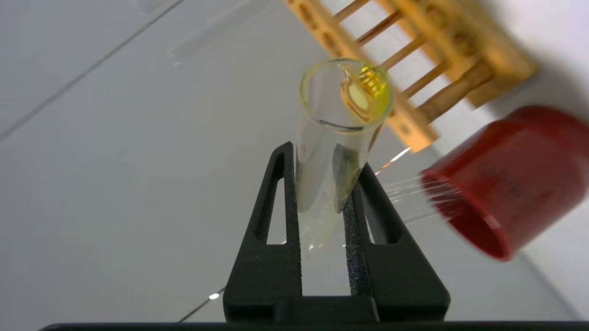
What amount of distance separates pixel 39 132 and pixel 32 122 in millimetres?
20

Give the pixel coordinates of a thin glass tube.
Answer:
(331, 151)

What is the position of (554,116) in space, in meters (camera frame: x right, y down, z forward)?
(0.174, -0.031, 0.194)

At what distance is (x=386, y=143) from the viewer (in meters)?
0.410

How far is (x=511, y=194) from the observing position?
181 mm

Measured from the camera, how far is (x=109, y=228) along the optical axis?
1.472ft

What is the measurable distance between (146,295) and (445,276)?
0.422m

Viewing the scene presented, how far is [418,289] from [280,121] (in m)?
0.374

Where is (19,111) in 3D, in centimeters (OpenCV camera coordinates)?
(-43.8, -8.4, 47.4)

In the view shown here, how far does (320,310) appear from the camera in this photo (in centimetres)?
6.1

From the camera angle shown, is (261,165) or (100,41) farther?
(100,41)

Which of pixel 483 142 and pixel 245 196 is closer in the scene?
pixel 483 142

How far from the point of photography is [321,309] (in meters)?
0.062

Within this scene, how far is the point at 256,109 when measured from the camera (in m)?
0.435

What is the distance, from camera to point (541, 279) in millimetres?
374

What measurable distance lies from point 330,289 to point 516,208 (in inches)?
10.98

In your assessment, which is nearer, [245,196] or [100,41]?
[245,196]

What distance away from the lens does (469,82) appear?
0.683 feet
